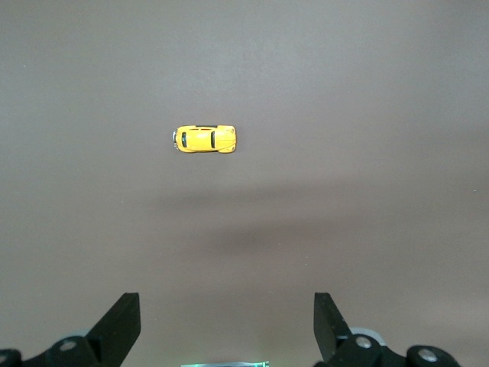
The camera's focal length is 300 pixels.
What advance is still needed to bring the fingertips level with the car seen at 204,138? 0.35 meters.
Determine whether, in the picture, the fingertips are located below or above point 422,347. Above.
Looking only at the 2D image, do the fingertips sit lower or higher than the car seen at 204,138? Lower.
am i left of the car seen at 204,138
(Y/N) N.
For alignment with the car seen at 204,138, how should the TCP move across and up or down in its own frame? Left 0.06 meters and up 0.11 meters.
